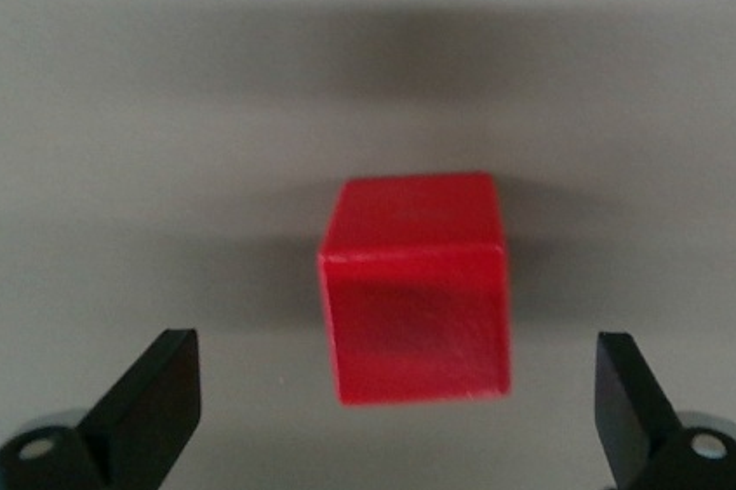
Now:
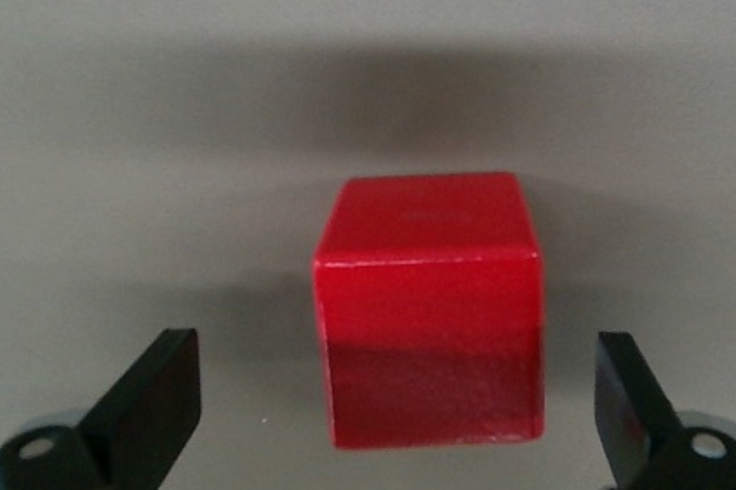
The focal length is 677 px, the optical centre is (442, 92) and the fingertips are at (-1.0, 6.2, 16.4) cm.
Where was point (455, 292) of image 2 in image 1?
[435, 279]
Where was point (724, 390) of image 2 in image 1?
[710, 348]
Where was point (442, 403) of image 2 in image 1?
[427, 368]
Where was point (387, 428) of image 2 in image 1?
[383, 388]
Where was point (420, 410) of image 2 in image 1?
[409, 374]
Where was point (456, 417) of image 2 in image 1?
[439, 380]
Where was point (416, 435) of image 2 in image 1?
[407, 393]
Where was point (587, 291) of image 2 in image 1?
[574, 244]
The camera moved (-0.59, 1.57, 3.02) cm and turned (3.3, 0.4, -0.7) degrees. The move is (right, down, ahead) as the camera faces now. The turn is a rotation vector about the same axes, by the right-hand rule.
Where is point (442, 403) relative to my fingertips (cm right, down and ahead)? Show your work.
Match in image 1: (427, 368)
Lens distortion: small
With the camera's turn undone = (427, 368) rotated by (-3.3, -0.4, 0.7) degrees = (418, 414)
Parallax in x = 418 - 442 = -24 px
Pixels from centre = 418 - 442 = -24 px
Depth = (focal length × move right - pixels from centre × move ahead) / parallax = (677 × (-0.59) - (-24) × 3.02) / (-24) = (-399.43 - (-72.48)) / (-24) = -326.95 / (-24) = 13.6 cm
Right of the camera = (x - centre x) × depth / focal length = (442 - 442) × 13.6 / 677 = 0.0 cm
Down from the camera = (y - centre y) × depth / focal length = (403 - 92) × 13.6 / 677 = 6.2 cm
From the fingertips = (right, down, depth) - fingertips = (0.0, 6.2, 13.6) - (-1.0, 6.2, 16.4) = (1.0, 0.0, -2.8) cm
Between the fingers? maybe
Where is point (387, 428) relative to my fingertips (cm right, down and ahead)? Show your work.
Match in image 1: (383, 388)
Lens distortion: small
With the camera's turn undone = (383, 388) rotated by (-3.3, -0.4, 0.7) degrees = (373, 435)
Parallax in x = 373 - 387 = -14 px
Pixels from centre = 373 - 442 = -69 px
Depth = (focal length × move right - pixels from centre × move ahead) / parallax = (677 × (-0.59) - (-69) × 3.02) / (-14) = (-399.43 - (-208.38)) / (-14) = -191.05 / (-14) = 13.6 cm
Right of the camera = (x - centre x) × depth / focal length = (387 - 442) × 13.6 / 677 = -1.1 cm
Down from the camera = (y - centre y) × depth / focal length = (428 - 92) × 13.6 / 677 = 6.7 cm
From the fingertips = (right, down, depth) - fingertips = (-1.1, 6.7, 13.6) - (-1.0, 6.2, 16.4) = (-0.1, 0.5, -2.8) cm
Between the fingers? maybe
